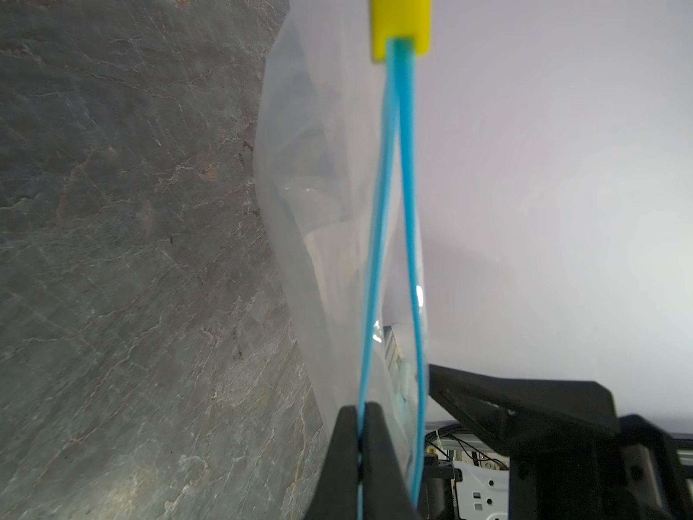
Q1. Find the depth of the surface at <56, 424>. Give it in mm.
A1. That's 162 mm.

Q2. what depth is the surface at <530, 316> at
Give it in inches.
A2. Roughly 23.9 in from the viewpoint.

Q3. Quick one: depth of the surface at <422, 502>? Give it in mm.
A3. I'd say 377 mm.

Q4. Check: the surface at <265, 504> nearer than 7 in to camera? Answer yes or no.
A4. No.

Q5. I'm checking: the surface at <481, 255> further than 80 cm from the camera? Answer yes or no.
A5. No.

